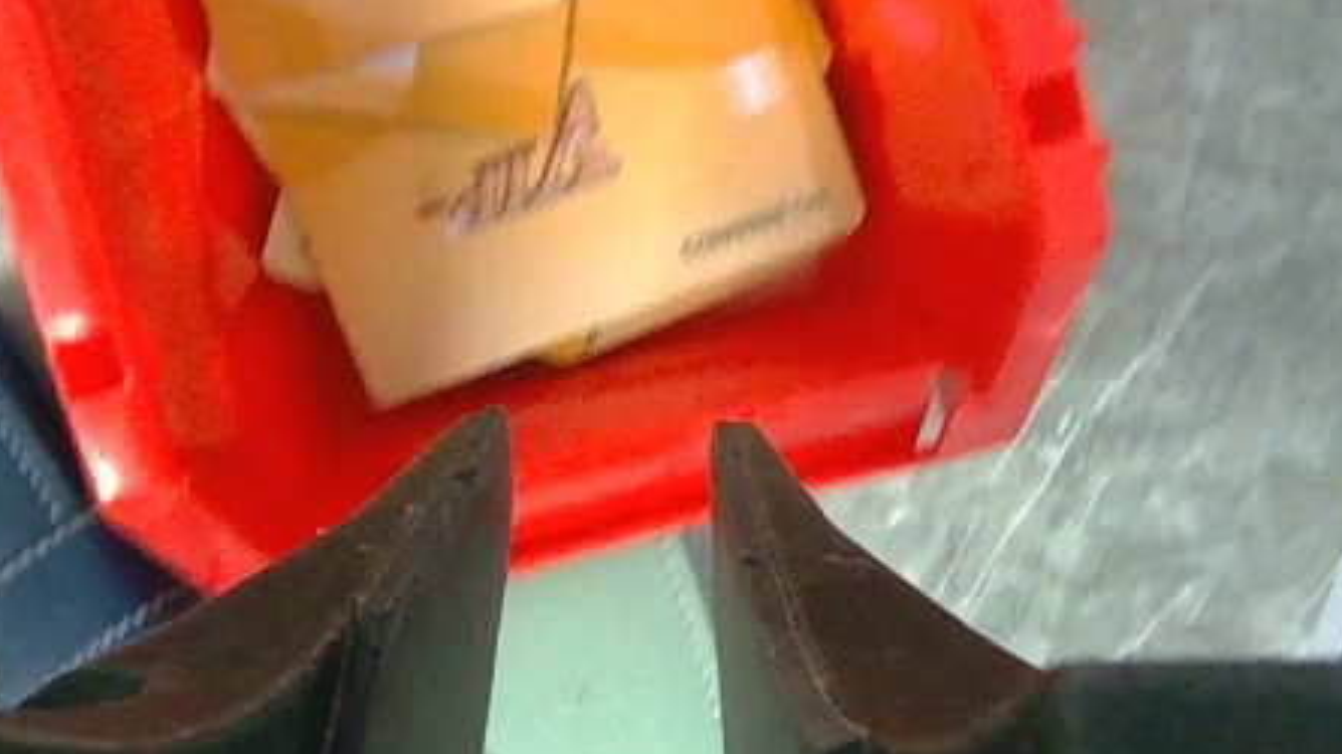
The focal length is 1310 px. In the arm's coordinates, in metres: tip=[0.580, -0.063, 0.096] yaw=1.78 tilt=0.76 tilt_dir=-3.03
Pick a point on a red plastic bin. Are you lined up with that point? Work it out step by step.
Red plastic bin: pixel (891, 360)
Spot straight below the gripper: (585, 345)
Gap right in the picture ≈ 0.044 m
Gap up in the picture ≈ 0.001 m
Picture right, in the arm's axes = (cos(yaw), sin(yaw)) = (cos(1.78), sin(1.78)) = (-0.208, 0.978)
Picture up, in the arm's axes = (-sin(yaw), cos(yaw)) = (-0.978, -0.208)
Move = gap right × picture right + gap up × picture up = 0.044 × (-0.208, 0.978) + 0.001 × (-0.978, -0.208) = (-0.010, 0.043) m
Goal = tip + move = (0.580, -0.063) + (-0.010, 0.043) = (0.570, -0.020) m
Length of the move = √((-0.010)² + 0.043²) = 0.044 m
Lined up (within 0.02 m)? 0.044 ≥ 0.02, so no
